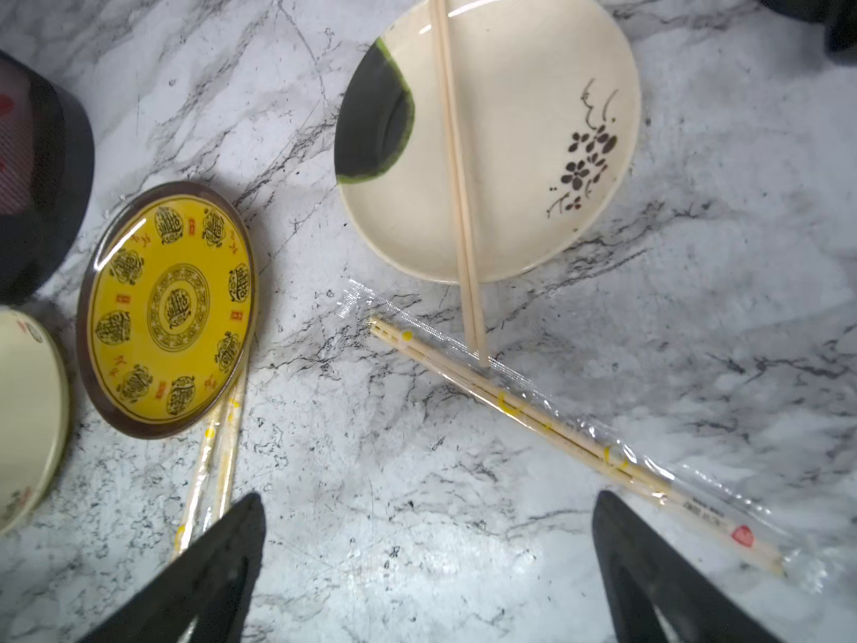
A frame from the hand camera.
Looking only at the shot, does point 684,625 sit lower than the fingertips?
Yes.

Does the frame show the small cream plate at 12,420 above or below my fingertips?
The small cream plate at 12,420 appears above the fingertips in the frame.

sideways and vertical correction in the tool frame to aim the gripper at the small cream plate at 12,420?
It's 32.4 cm to the left and 10.7 cm down in the gripper's frame.

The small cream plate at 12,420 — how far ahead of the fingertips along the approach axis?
That'd be 14.8 cm.

